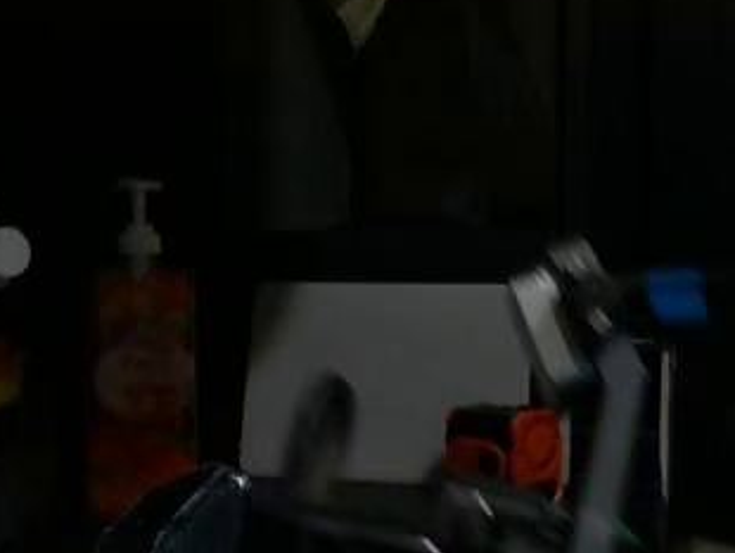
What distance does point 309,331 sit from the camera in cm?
91.0

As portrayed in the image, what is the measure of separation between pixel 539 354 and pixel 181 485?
0.207 metres

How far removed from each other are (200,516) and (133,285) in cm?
69.2

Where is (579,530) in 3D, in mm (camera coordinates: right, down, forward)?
(55, 65, 244)

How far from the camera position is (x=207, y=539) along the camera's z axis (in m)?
0.098

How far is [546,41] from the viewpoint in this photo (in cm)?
88.9

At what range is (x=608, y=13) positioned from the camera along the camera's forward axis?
2.855 feet

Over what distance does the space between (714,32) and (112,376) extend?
589 millimetres

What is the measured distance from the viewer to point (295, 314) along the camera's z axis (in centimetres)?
91.6

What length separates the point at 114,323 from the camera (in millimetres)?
761

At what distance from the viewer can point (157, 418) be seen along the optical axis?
768 millimetres

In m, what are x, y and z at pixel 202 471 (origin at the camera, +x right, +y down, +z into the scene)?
(-0.017, 0.021, 0.105)

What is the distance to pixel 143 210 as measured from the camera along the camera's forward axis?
0.778 metres

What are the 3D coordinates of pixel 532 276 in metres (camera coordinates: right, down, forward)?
(0.053, -0.001, 0.306)

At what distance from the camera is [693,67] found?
847 mm
